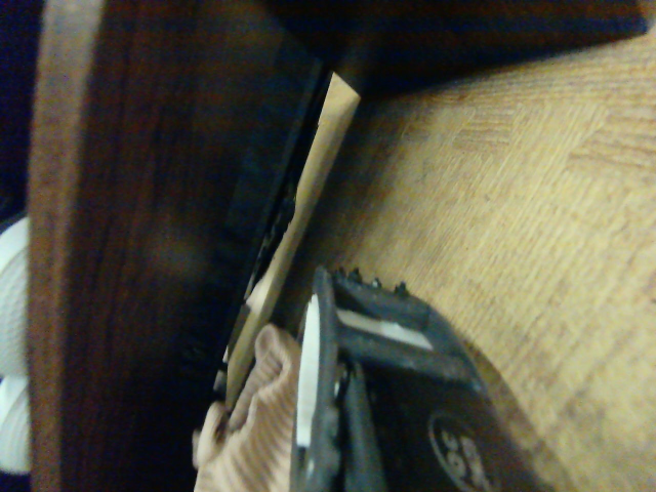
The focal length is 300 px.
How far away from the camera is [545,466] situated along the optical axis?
0.066m

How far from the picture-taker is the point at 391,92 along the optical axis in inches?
8.92

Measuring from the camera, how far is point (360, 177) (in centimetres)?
23.2

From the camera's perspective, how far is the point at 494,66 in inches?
4.98

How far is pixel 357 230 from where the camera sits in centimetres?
20.6

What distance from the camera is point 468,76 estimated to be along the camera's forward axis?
0.463 feet

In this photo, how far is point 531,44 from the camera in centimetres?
10.5

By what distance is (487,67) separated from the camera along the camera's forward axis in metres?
0.131
